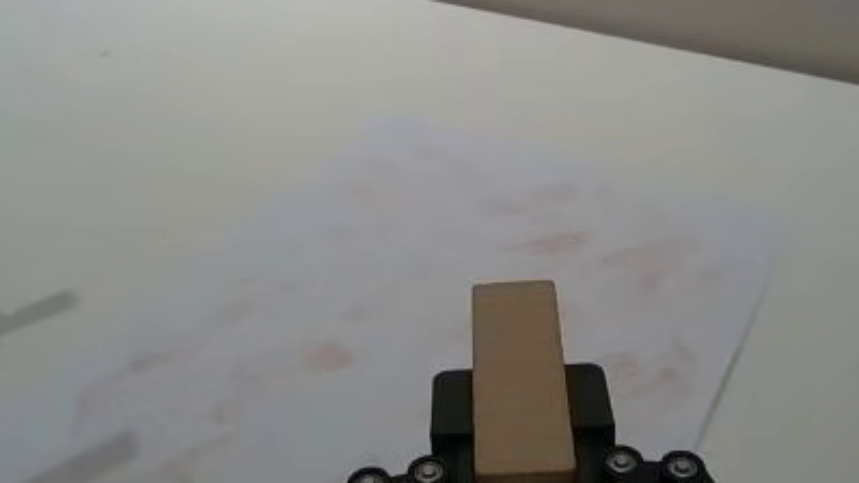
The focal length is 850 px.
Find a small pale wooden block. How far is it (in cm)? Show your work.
Pixel: (525, 449)
Edges: (475, 419), (568, 415)
Span in the image = sqrt((568 - 475)^2 + (419 - 415)^2) = 93 px
Actual span ≈ 1.7 cm
Distance = focal length * actual span / span in the image = 850 * 1.7 / 93 = 15.5 cm
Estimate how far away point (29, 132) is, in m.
0.433
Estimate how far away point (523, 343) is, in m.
0.169
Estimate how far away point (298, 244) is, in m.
0.355
